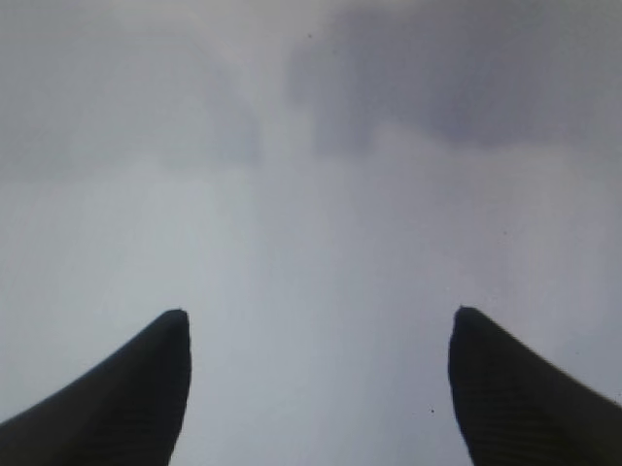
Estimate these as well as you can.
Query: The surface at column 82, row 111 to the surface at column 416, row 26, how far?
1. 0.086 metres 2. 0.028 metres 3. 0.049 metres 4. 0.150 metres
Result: 4. 0.150 metres
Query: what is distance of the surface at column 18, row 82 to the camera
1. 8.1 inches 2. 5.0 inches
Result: 1. 8.1 inches
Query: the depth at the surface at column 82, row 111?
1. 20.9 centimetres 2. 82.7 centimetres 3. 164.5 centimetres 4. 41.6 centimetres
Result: 1. 20.9 centimetres
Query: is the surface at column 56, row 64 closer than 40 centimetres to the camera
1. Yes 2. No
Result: 1. Yes
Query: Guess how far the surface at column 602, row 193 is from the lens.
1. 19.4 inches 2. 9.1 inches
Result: 2. 9.1 inches
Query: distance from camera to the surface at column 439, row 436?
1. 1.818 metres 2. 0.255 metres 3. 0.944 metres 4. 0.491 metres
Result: 2. 0.255 metres
